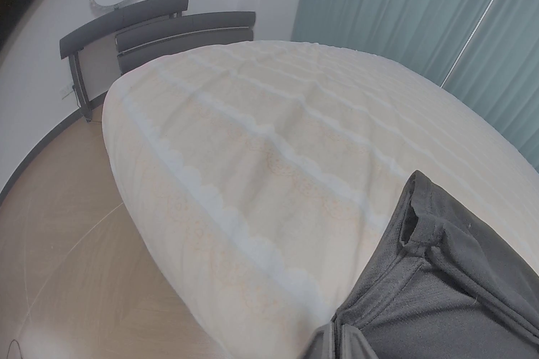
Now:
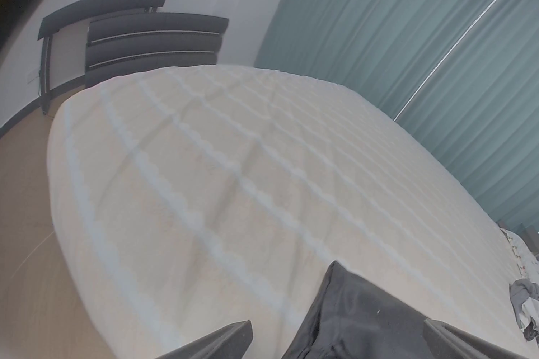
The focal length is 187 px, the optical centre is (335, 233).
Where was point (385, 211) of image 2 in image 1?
[451, 150]
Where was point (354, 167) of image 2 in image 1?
[411, 112]
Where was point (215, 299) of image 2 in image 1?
[287, 191]
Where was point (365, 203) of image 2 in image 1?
[430, 140]
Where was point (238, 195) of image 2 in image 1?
[305, 117]
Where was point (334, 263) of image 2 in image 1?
[417, 171]
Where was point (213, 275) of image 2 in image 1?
[284, 171]
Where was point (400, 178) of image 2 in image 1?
[458, 129]
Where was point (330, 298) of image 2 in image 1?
[416, 198]
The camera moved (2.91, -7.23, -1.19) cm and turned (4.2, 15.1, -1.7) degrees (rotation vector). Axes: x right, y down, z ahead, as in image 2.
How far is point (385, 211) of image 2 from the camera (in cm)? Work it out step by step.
Match in image 1: (451, 150)
Lens distortion: too large to triangulate
Depth by eye ~ 32.6 cm
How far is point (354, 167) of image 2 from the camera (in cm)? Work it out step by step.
Match in image 1: (411, 112)
Lens distortion: too large to triangulate
Depth by eye ~ 35.4 cm
